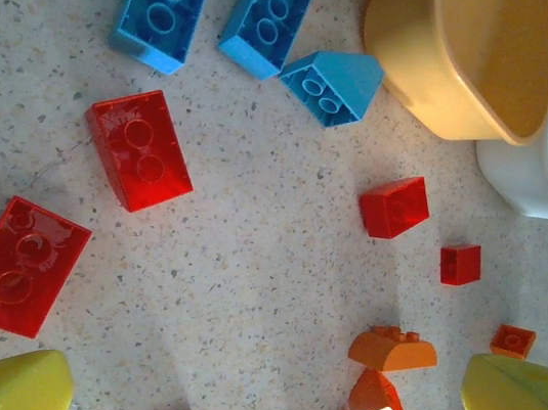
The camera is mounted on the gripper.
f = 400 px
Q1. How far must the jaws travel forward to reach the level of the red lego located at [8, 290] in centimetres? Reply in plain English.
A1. Close to 5.4 centimeters.

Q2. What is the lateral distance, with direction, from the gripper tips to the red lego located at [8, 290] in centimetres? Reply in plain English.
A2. Approximately 9.8 centimeters left.

